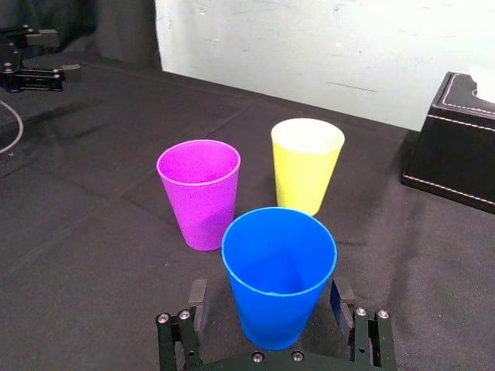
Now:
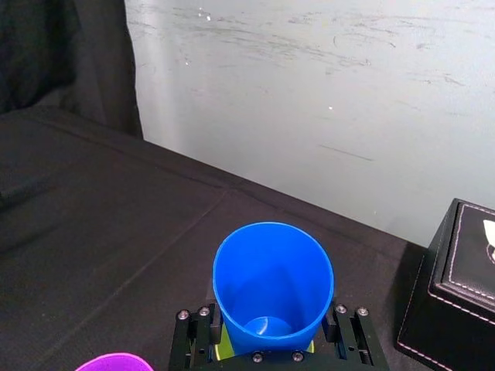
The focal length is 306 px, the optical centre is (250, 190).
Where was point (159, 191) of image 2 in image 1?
[193, 102]
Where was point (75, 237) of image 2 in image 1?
[128, 129]
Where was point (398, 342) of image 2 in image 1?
[404, 175]
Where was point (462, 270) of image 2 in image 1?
[452, 99]
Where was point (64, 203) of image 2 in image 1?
[112, 110]
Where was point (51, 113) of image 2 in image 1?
[81, 56]
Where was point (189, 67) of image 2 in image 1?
[204, 17]
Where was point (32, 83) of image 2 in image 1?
[62, 28]
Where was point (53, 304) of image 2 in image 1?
[122, 164]
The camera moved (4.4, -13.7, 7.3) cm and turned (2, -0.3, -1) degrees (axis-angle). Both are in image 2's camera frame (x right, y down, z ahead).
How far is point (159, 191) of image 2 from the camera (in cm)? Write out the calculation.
Match in image 1: (193, 102)
Lens distortion: small
Without the rotation = (193, 102) rotated by (-2, 0.3, 1) degrees = (197, 113)
Disparity in y = 113 - 191 = -78 px
Pixels from centre = 113 - 190 = -77 px
Depth = (focal length * move down - pixels from centre * move ahead) / disparity = (306 * (-13.7) - (-77) * 7.3) / (-78) = (-4192.2 - (-562.1)) / (-78) = -3630.1 / (-78) = 46.5 cm
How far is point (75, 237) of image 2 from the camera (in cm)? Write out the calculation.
Match in image 1: (128, 129)
Lens distortion: small
Without the rotation = (128, 129) rotated by (-2, 0.3, 1) degrees = (132, 138)
Disparity in y = 138 - 237 = -99 px
Pixels from centre = 138 - 190 = -52 px
Depth = (focal length * move down - pixels from centre * move ahead) / disparity = (306 * (-13.7) - (-52) * 7.3) / (-99) = (-4192.2 - (-379.6)) / (-99) = -3812.6 / (-99) = 38.5 cm
